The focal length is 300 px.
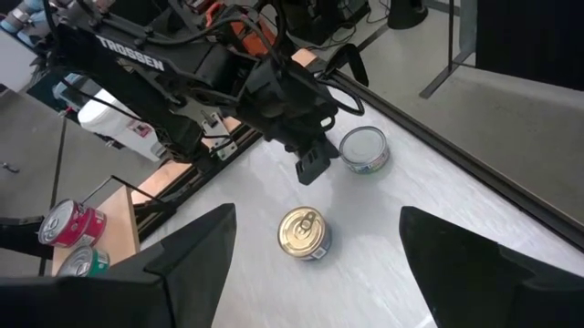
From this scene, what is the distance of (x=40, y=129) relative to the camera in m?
4.16

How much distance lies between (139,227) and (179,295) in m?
0.77

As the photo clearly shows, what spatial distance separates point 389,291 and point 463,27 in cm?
140.7

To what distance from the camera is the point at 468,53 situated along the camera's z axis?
1.45 meters

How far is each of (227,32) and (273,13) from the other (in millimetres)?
484

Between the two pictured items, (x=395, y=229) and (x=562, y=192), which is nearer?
(x=395, y=229)

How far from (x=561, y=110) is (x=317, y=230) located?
136.8 centimetres

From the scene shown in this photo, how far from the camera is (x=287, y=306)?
18.75 inches

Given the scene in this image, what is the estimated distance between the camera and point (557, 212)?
36.5 cm

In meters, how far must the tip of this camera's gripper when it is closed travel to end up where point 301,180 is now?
0.33

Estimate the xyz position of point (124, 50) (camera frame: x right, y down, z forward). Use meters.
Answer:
(-0.221, -0.151, 0.383)

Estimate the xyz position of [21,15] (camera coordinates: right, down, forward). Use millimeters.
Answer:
(-1807, -1006, 1954)

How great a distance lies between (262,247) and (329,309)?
0.564 feet

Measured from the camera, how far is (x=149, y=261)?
0.06 m

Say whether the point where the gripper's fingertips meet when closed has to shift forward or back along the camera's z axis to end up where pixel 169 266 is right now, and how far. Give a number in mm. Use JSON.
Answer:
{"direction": "back", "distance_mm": 49}

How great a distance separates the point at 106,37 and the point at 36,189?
384.9 centimetres

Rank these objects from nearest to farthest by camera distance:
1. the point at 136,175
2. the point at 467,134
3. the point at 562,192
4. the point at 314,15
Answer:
the point at 562,192 < the point at 467,134 < the point at 314,15 < the point at 136,175

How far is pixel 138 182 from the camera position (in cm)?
236.2

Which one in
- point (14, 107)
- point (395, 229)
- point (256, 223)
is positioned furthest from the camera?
point (14, 107)

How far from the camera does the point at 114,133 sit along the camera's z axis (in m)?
2.13

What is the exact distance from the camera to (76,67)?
1.448ft

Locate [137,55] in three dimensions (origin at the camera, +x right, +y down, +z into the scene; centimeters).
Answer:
(-20.3, -14.5, 38.2)

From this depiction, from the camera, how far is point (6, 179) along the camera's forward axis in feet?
12.30

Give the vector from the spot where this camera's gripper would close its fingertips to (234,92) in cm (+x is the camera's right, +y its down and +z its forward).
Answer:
(-8.8, -11.6, 28.3)

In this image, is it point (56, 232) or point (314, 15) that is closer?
point (56, 232)

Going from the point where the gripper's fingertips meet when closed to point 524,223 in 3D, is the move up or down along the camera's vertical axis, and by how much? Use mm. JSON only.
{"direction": "down", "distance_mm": 58}
